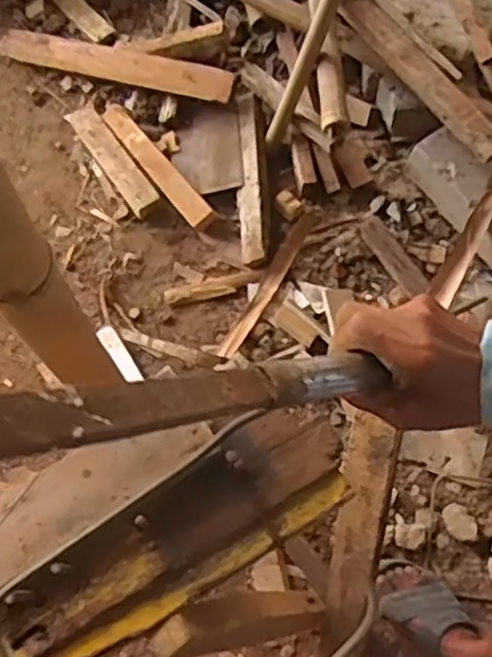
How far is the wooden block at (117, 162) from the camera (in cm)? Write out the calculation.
Edge pixels: (75, 110), (148, 207)
True size ≈ 26.7 cm
Size in pixels = √((148 − 75)² + (207 − 110)²) = 121 px
Focal length ≈ 700 px
Depth = focal length × true size / size in pixels = 700 × 26.7 / 121 = 154.5 cm
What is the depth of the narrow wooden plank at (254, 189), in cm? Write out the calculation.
Edge pixels: (247, 93), (254, 265)
True size ≈ 36.6 cm
Size in pixels = √((254 − 247)² + (265 − 93)²) = 172 px
Depth = focal length × true size / size in pixels = 700 × 36.6 / 172 = 149.0 cm
